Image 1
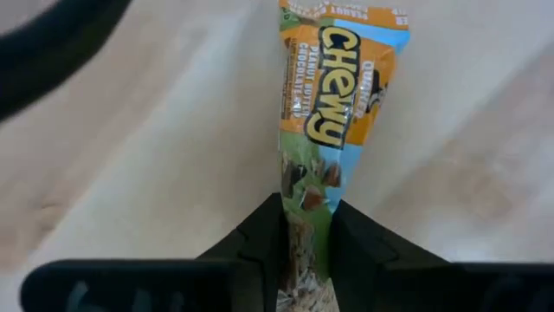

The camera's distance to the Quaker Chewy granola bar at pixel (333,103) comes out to 7.6 cm.
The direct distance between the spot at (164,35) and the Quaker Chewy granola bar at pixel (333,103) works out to 6.2 cm.
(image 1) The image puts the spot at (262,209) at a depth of 9.0 cm.
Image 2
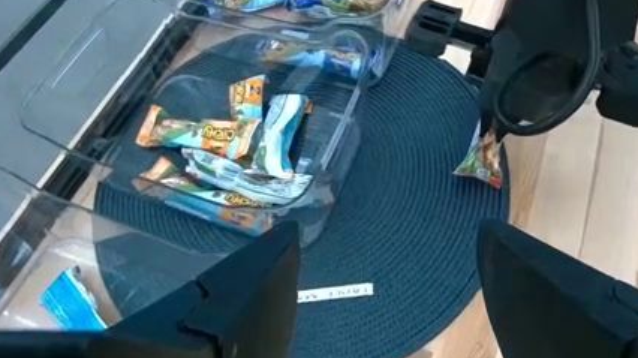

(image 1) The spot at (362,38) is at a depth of 7.7 cm.
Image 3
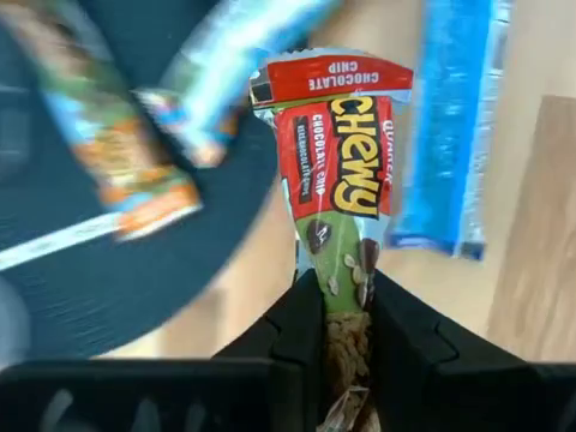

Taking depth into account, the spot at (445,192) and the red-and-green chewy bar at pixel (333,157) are 9.2 cm apart.
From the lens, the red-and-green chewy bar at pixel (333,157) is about 8.9 cm away.
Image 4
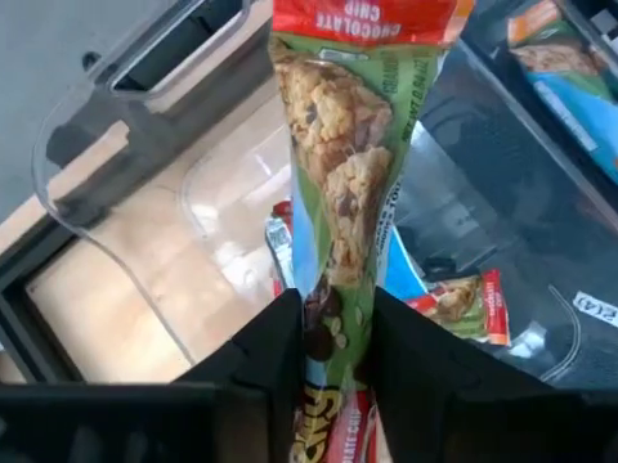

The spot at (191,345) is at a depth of 25.9 cm.
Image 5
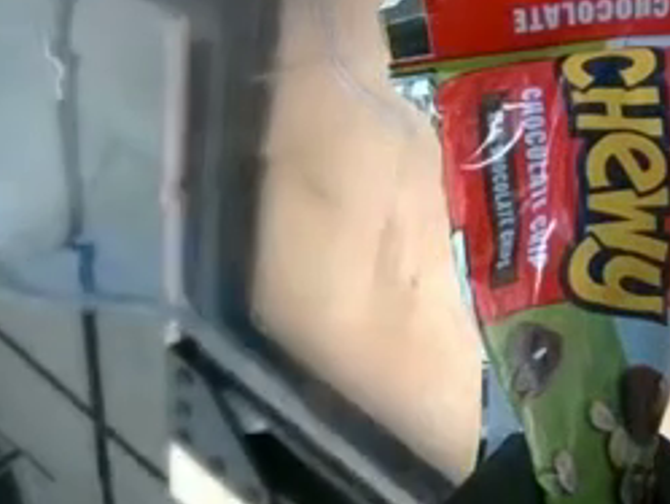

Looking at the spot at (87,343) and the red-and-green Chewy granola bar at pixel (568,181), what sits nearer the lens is the red-and-green Chewy granola bar at pixel (568,181).
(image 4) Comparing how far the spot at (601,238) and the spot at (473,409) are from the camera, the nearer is the spot at (473,409).
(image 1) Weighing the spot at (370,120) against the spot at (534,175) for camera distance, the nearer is the spot at (370,120).
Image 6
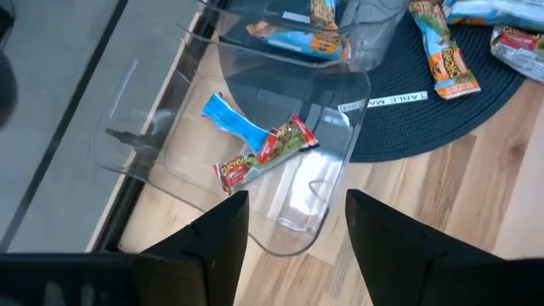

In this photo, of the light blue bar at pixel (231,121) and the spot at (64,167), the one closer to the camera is the light blue bar at pixel (231,121).
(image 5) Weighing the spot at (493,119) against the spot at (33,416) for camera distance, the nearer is the spot at (493,119).
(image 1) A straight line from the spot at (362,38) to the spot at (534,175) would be 10.2 cm long.
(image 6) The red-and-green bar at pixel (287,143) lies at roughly 31.0 cm from the camera.
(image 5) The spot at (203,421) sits 37.5 cm from the camera.
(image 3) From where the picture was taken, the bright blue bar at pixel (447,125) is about 15.6 cm away.
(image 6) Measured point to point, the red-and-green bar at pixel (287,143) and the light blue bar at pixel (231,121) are 7.3 cm apart.
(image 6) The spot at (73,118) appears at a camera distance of 159.0 cm.
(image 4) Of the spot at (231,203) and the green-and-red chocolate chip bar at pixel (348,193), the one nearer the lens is the green-and-red chocolate chip bar at pixel (348,193).
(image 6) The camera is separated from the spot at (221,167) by 33.2 cm.
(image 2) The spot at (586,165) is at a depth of 41.9 cm.
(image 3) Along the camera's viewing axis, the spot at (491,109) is 16.5 cm out.
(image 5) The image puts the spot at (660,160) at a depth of 8.7 cm.
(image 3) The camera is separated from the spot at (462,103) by 15.2 cm.
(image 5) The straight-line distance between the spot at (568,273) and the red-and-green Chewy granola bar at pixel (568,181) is 1.0 cm.
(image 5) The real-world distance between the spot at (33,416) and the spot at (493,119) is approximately 357.1 cm.
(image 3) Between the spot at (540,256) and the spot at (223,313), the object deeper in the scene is the spot at (223,313).
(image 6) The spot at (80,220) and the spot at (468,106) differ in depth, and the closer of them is the spot at (468,106).
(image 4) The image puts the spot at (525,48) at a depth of 21.2 cm.
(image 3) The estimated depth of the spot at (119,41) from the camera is 19.2 cm.
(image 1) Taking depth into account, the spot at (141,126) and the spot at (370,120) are 7.8 cm apart.
